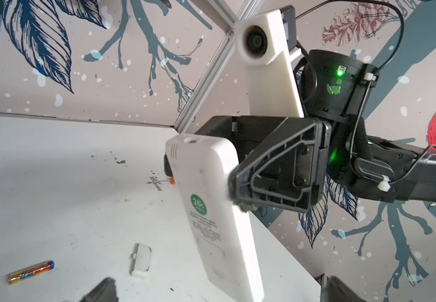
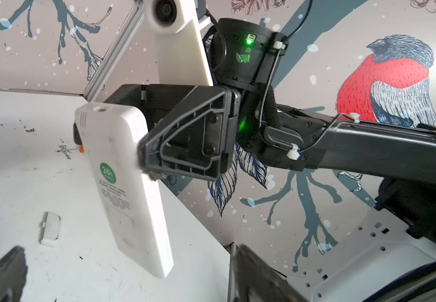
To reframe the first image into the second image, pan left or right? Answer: Right
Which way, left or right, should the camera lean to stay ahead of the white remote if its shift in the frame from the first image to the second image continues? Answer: Left
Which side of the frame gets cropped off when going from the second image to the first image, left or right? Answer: Right
